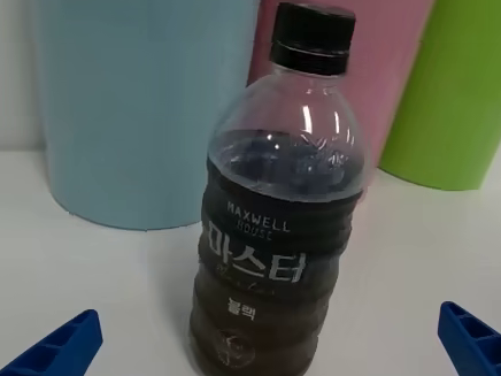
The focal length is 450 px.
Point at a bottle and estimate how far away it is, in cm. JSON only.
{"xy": [284, 183], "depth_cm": 16.7}
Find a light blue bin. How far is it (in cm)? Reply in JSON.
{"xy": [143, 17], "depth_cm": 26.2}
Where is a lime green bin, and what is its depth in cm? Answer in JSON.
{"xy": [483, 35], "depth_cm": 40.9}
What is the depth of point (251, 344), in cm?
20.6
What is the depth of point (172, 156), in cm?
31.3
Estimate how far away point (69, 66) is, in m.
0.283
